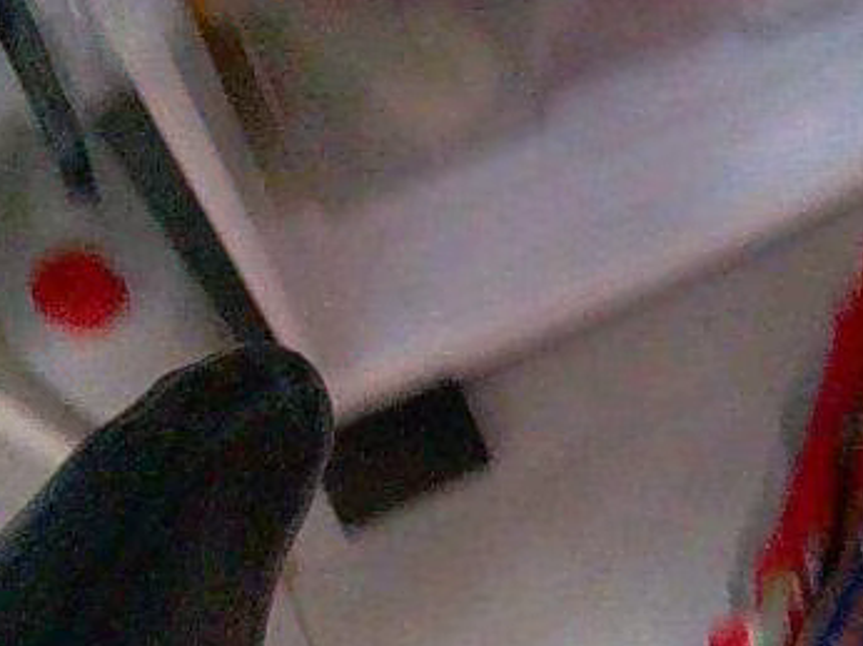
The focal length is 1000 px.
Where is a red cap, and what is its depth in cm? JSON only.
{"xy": [78, 293], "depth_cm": 49.9}
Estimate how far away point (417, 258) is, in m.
0.67
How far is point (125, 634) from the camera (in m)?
0.06
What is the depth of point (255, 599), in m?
0.08
